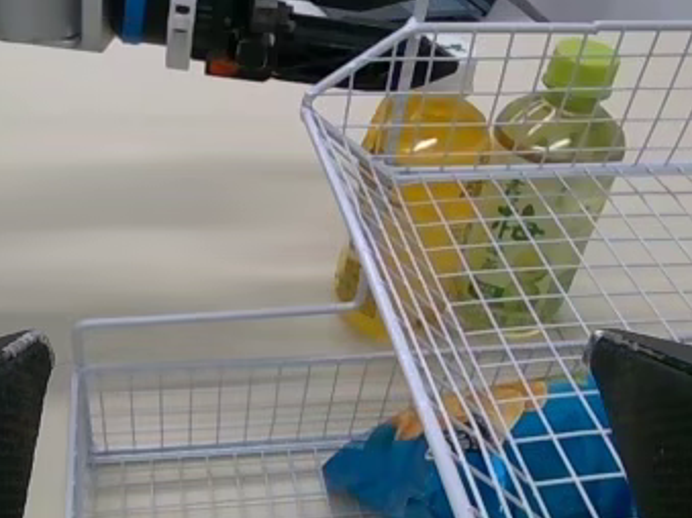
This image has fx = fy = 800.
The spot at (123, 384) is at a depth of 36cm.
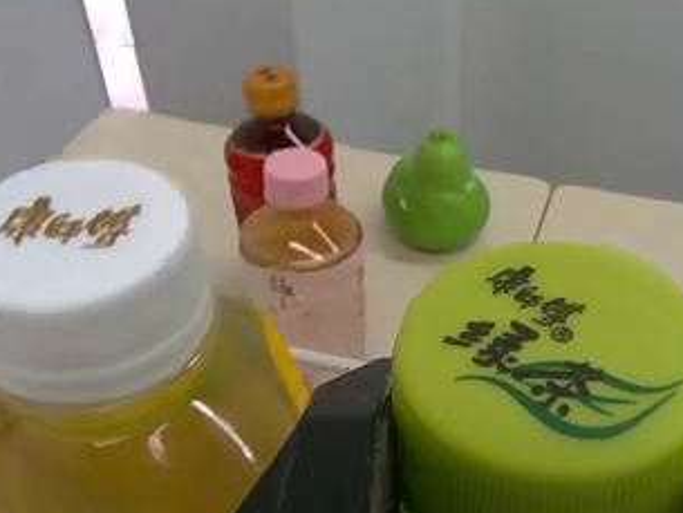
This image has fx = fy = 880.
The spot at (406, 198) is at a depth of 58cm.
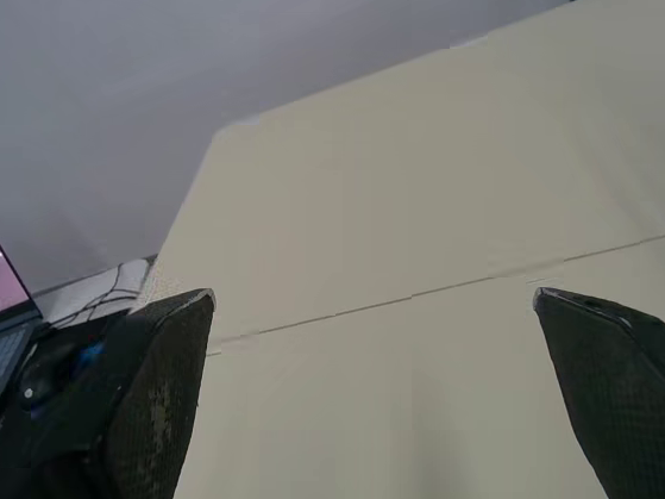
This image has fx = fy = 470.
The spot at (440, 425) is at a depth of 21cm.
